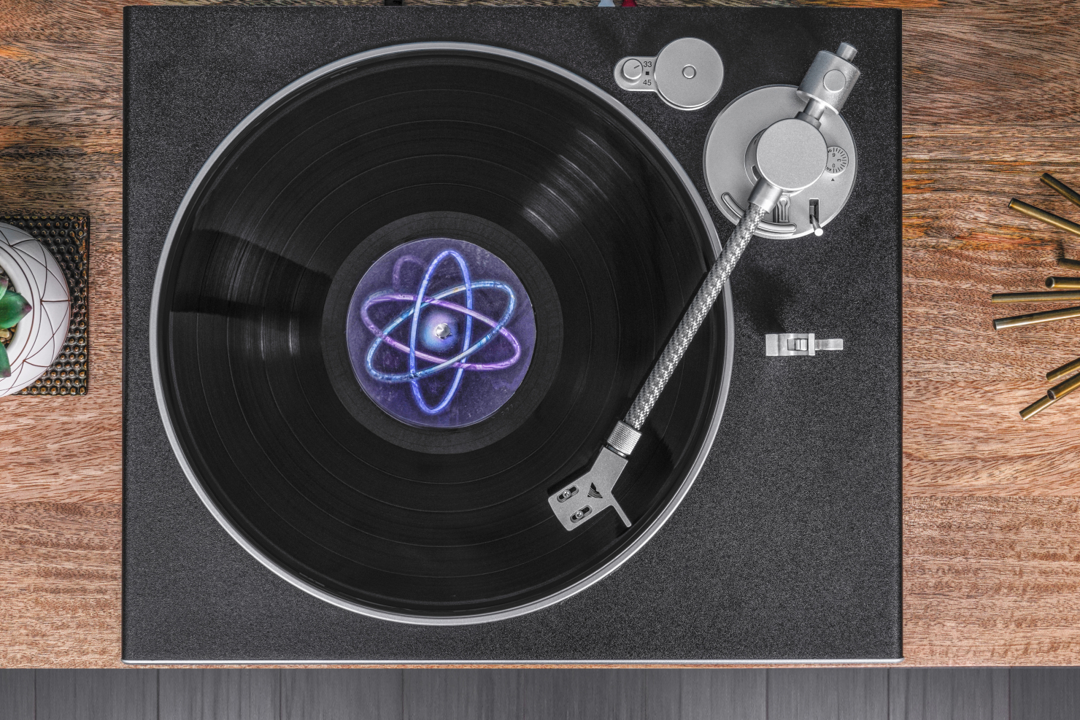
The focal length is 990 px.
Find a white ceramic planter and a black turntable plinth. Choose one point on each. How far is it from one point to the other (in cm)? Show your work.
White ceramic planter: pixel (32, 289), depth ~ 53.8 cm
Black turntable plinth: pixel (544, 321), depth ~ 52.6 cm
Difference across the image ~ 27.8 cm
Depth difference = 53.8 - 52.6 = 1.2 cm
Straight-line distance = sqrt(difference across the image**2 + depth difference**2) = sqrt(27.8**2 + 1.2**2) = 27.8 cm
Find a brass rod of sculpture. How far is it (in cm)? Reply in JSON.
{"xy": [1070, 312], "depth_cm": 50.4}
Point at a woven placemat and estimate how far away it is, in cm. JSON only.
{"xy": [78, 279], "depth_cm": 58.7}
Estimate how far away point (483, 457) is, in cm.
51.6
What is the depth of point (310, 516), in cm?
51.2
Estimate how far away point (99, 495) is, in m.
0.60
